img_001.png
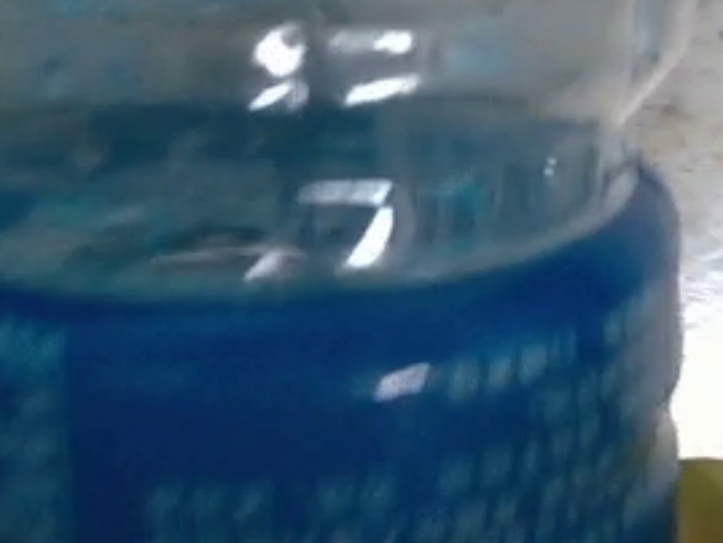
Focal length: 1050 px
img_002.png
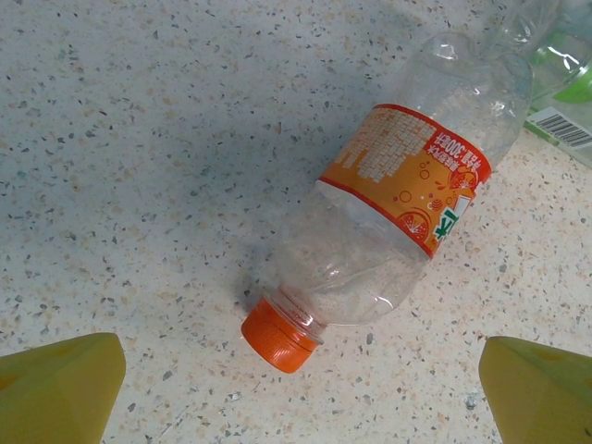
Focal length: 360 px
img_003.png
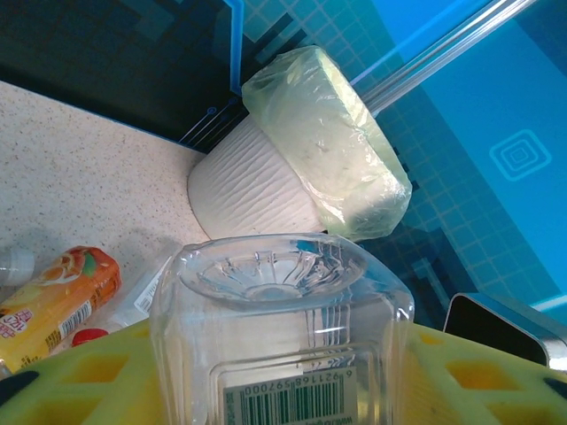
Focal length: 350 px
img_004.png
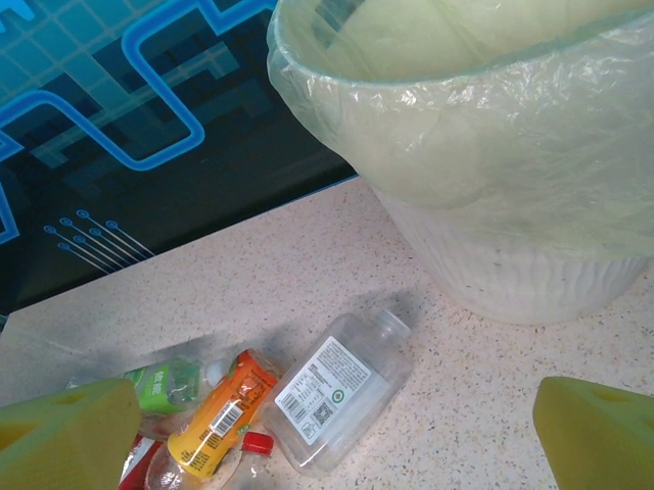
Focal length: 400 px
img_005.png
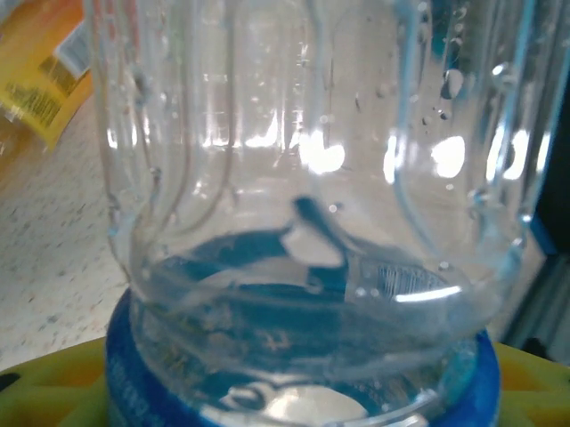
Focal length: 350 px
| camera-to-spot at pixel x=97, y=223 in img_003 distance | 42 centimeters |
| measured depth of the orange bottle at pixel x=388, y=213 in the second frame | 13 centimeters |
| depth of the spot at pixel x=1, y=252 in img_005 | 19 centimeters |
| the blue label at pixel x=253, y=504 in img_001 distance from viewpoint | 7 centimeters |
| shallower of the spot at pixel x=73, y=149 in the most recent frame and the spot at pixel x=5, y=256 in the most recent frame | the spot at pixel x=5, y=256 in the most recent frame |
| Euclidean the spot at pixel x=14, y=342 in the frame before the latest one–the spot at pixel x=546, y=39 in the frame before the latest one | 94 centimeters |
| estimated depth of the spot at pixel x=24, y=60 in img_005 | 18 centimeters |
